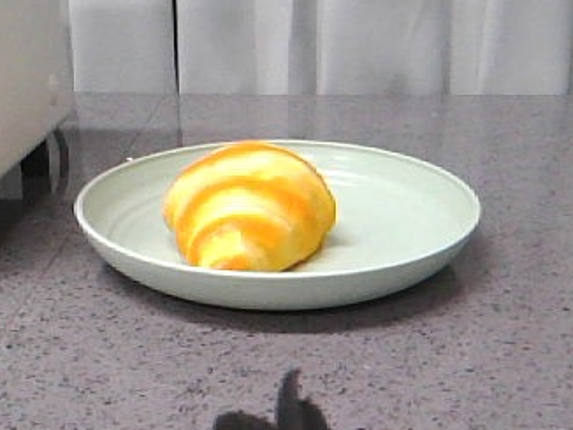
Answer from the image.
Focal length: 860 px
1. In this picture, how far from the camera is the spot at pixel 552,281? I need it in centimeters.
40.3 centimeters.
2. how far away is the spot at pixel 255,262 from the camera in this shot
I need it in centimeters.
36.9 centimeters.
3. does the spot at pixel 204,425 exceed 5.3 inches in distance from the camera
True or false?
True.
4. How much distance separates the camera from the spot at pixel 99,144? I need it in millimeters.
617 millimeters.
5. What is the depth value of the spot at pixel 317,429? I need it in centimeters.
10.5 centimeters.
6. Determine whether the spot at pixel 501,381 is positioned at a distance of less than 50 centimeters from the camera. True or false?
True.
